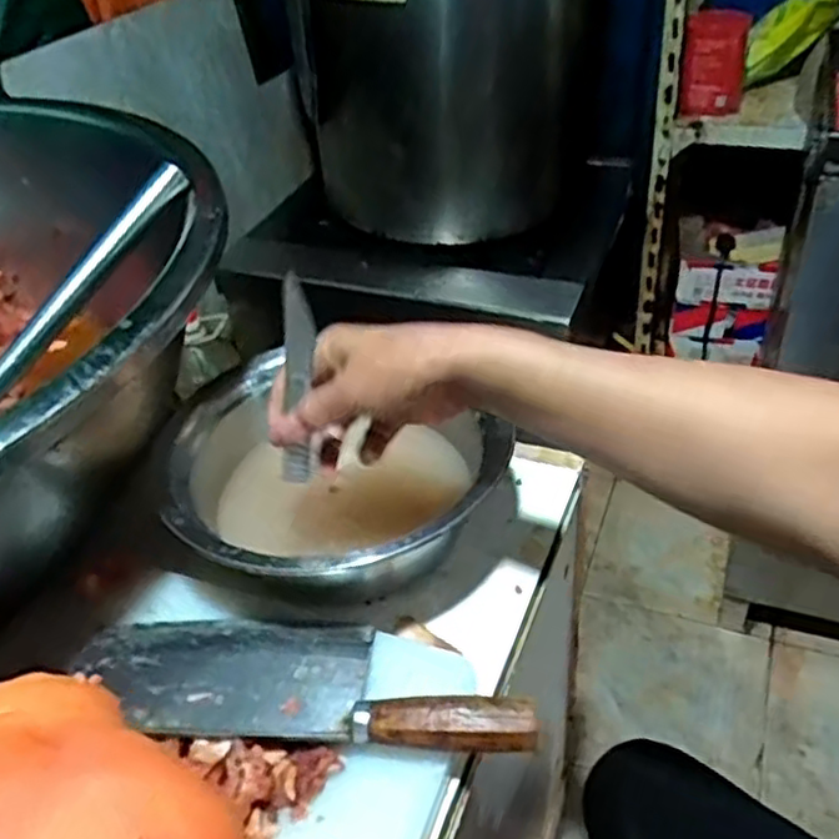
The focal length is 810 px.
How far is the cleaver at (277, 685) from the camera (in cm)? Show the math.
Edges: (102, 682), (529, 703)
Physical size parallel to the image plane: about 25.8 cm
Size in the image = sqrt((529 - 102)^2 + (703 - 682)^2) = 428 px
Depth = focal length * physical size / size in the image = 810 * 25.8 / 428 = 48.8 cm
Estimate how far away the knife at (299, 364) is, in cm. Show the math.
Edges: (294, 271), (294, 483)
Physical size parallel to the image plane: about 13.2 cm
Size in the image = 483 - 271 = 212 px
Depth = focal length * physical size / size in the image = 810 * 13.2 / 212 = 50.4 cm
